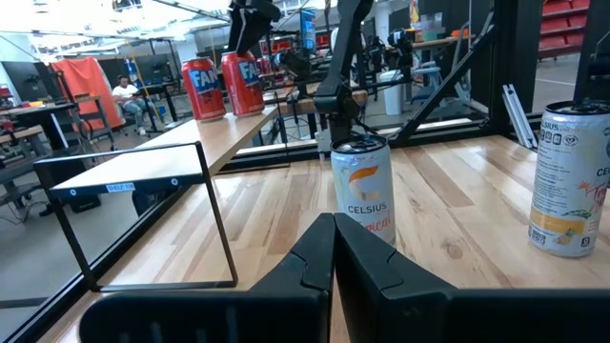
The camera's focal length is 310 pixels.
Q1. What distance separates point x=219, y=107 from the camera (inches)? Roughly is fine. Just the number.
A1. 25

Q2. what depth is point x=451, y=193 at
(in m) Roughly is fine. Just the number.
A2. 0.50

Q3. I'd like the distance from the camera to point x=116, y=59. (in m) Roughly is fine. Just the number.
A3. 3.93

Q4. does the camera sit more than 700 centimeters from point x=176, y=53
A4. No.

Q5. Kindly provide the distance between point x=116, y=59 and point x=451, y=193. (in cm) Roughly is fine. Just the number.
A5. 461

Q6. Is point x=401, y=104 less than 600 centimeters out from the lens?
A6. Yes.

